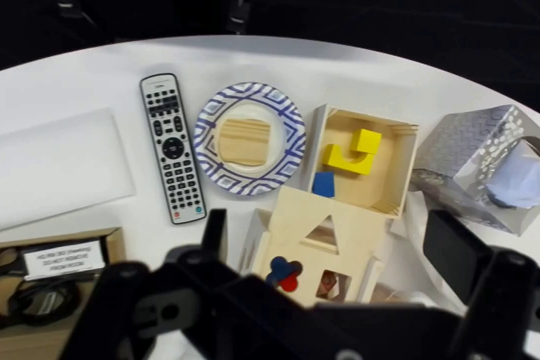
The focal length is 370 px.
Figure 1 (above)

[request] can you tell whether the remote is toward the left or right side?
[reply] left
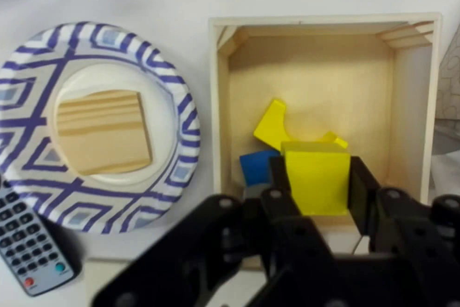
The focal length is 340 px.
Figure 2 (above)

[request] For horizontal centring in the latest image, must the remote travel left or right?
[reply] right
